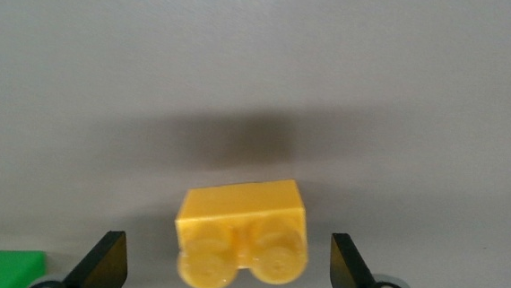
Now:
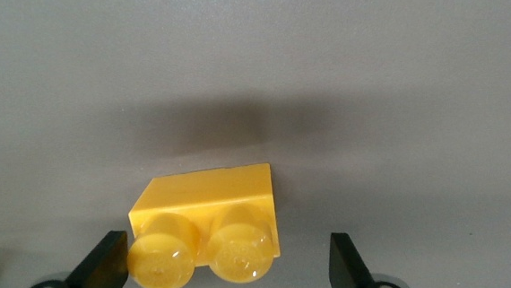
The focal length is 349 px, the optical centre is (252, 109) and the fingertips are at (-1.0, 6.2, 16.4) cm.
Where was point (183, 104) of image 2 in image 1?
[211, 118]
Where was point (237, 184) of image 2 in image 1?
[272, 196]
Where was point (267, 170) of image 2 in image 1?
[297, 185]
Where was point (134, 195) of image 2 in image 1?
[176, 204]
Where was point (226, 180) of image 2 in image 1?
[259, 193]
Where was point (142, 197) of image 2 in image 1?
[185, 207]
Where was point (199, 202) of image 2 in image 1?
[237, 212]
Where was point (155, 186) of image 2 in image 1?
[195, 197]
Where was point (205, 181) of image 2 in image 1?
[242, 193]
